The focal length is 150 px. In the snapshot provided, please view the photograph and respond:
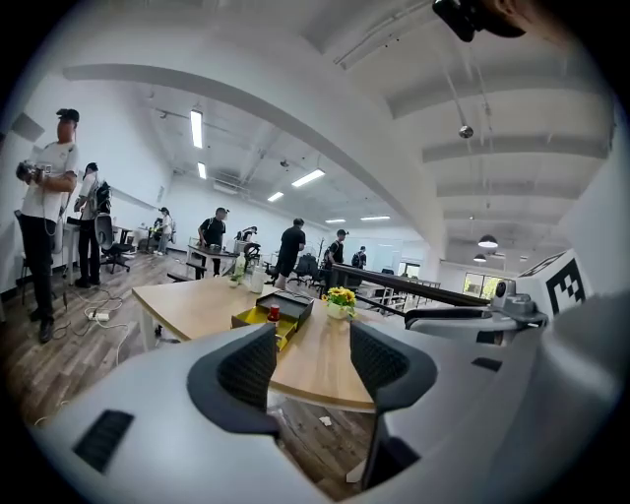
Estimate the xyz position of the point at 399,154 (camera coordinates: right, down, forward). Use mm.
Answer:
(1475, -1741, 2150)

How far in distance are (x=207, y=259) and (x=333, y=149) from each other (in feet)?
7.31

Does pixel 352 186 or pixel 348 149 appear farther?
pixel 352 186

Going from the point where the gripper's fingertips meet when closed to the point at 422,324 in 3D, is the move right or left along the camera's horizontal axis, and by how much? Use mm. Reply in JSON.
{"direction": "right", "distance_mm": 95}

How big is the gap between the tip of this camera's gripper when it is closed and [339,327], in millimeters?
646

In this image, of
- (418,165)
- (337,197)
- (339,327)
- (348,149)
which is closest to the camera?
(339,327)

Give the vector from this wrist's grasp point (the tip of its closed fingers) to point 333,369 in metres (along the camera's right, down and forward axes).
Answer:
(0.043, 0.293, 0.258)

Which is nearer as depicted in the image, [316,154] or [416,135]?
[416,135]

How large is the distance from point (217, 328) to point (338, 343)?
1.463 feet

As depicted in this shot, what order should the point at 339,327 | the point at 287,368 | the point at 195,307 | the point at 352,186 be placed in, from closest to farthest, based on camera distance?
the point at 287,368 → the point at 195,307 → the point at 339,327 → the point at 352,186

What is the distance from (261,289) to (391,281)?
3.077 ft

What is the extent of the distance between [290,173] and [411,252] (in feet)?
17.27

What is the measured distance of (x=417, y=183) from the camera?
8.921 ft

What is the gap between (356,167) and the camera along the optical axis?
1.59 metres

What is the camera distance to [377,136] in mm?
1733

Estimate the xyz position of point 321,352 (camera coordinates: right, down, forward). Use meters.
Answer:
(0.018, 0.339, 0.442)

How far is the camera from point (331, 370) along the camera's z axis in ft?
1.19

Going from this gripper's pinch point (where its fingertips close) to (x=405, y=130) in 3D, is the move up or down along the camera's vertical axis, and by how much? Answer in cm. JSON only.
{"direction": "up", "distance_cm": 248.9}

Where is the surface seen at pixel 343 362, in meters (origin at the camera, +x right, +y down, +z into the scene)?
(0.087, 0.356, 0.408)

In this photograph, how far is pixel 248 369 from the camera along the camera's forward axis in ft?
0.20

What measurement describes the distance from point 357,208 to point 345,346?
6056 mm

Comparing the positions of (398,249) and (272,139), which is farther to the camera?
(398,249)

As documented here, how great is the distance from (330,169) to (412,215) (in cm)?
265.7

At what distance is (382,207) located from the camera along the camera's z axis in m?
5.39

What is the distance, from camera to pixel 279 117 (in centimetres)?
101.5

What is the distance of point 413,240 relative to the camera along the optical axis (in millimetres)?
5074

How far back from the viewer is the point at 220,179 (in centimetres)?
469.2
